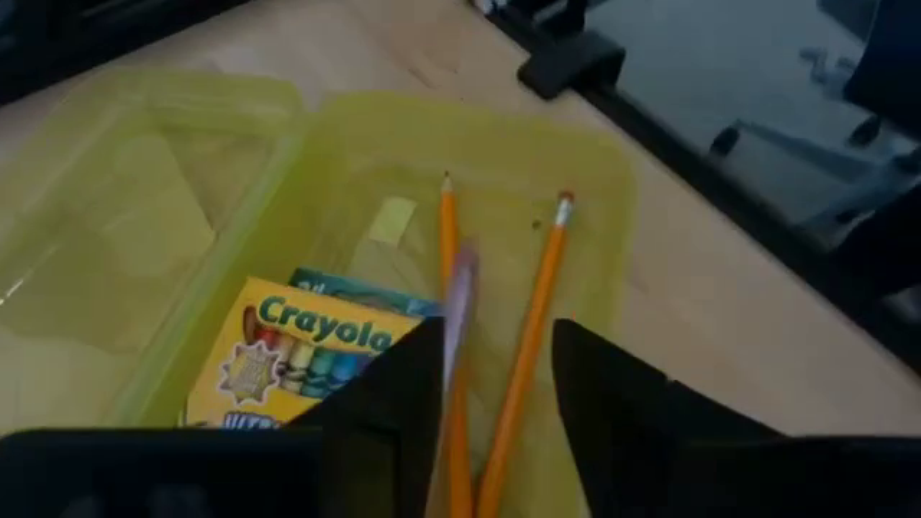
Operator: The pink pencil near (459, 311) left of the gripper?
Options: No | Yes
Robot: Yes
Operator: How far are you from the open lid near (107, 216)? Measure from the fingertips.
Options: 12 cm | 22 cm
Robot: 22 cm
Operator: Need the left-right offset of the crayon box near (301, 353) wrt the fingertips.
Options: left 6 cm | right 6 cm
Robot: left 6 cm
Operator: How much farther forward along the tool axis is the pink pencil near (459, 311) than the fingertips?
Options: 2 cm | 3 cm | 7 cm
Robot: 7 cm
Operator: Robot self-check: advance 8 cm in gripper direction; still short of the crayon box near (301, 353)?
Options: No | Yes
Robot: No
